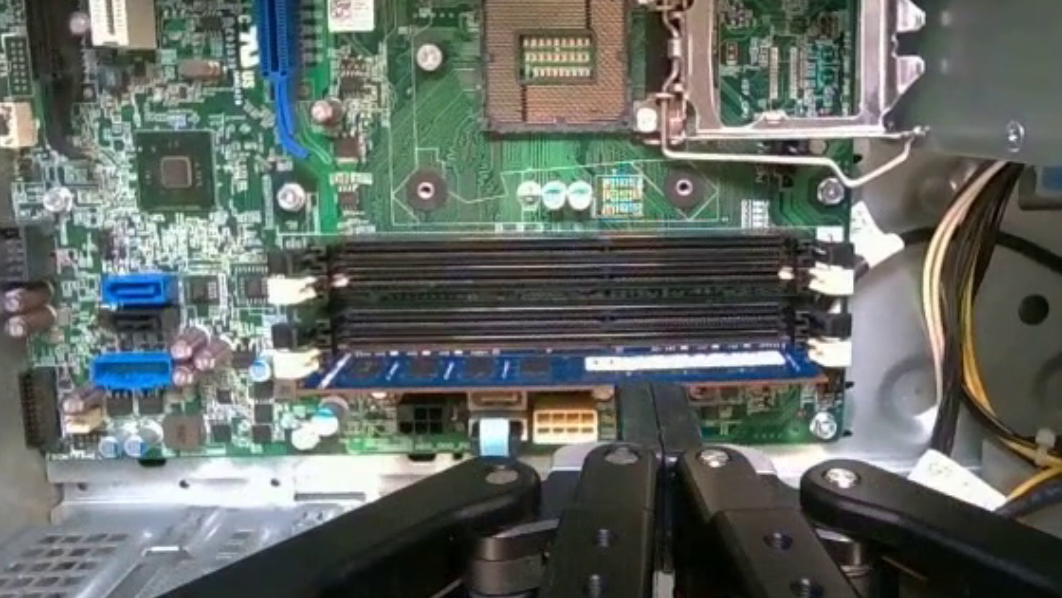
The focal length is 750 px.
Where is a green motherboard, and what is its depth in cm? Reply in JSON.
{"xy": [446, 116], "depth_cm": 21.6}
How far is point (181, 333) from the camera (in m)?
0.22
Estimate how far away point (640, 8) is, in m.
0.21
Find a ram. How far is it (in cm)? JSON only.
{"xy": [560, 365], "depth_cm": 20.2}
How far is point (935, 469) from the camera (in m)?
0.21
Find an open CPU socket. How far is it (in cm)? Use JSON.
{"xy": [554, 56], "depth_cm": 21.4}
